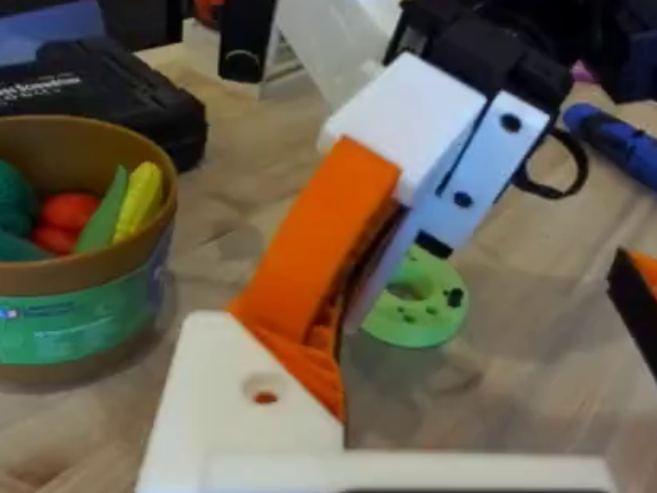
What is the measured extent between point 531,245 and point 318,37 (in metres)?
0.31

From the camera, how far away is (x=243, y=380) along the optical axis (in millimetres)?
114

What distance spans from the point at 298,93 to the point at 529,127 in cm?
50.6

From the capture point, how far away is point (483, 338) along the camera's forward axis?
400 mm

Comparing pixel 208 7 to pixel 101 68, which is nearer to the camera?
pixel 101 68

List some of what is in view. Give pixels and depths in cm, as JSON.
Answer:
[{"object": "holder", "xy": [424, 316], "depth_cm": 38.0}]

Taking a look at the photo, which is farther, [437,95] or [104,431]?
[104,431]

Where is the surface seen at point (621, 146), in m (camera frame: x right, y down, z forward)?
(0.317, -0.108, 0.624)

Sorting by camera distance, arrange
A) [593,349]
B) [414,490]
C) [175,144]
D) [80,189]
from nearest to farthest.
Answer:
[414,490] < [80,189] < [593,349] < [175,144]

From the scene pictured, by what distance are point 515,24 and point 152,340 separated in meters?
0.26

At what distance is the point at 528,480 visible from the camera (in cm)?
8.4

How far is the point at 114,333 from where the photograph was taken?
1.014 ft

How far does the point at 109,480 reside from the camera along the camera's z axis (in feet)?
0.93

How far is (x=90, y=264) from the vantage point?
0.27 m

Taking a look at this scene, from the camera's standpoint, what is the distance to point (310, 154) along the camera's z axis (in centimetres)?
55.9

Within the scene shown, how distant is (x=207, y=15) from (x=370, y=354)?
420 millimetres

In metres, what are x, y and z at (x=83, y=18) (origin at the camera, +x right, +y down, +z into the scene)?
(-0.651, -0.607, 1.567)

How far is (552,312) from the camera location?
1.419ft
